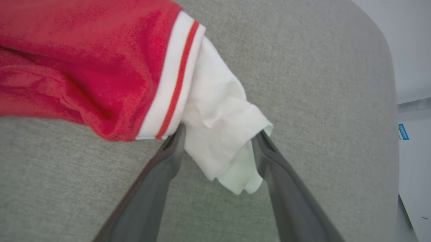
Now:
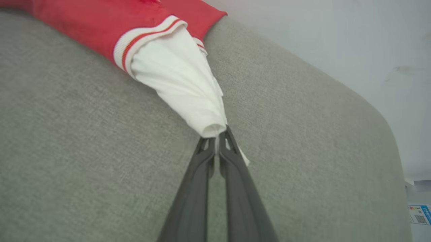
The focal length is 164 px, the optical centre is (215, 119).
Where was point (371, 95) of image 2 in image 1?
[367, 14]
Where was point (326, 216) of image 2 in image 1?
[334, 110]
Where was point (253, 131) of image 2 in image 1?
[264, 31]
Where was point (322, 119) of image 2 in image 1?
[329, 24]
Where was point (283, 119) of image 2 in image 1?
[292, 20]
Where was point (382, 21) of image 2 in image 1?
out of view
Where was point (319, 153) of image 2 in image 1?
[327, 56]
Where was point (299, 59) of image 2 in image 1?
out of view
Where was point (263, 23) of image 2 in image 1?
out of view
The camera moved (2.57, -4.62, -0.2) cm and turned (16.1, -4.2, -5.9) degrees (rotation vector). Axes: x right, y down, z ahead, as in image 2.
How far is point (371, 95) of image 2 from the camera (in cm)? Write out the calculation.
In image 1: (367, 14)
Lens distortion: too large to triangulate
Estimated depth ≈ 42.9 cm
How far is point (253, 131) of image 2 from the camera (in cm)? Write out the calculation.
In image 1: (264, 31)
Lens distortion: small
With the camera's turn undone = (264, 31) rotated by (-16.1, 4.2, 5.9) degrees = (278, 88)
Parallax in y = 88 − 131 = -43 px
Pixels from centre = 88 − 119 = -31 px
Depth = (focal length × move down − pixels from centre × move ahead) / parallax = (164 × (-4.62) − (-31) × (-0.2)) / (-43) = (-757.68 − 6.2) / (-43) = -763.88 / (-43) = 17.8 cm
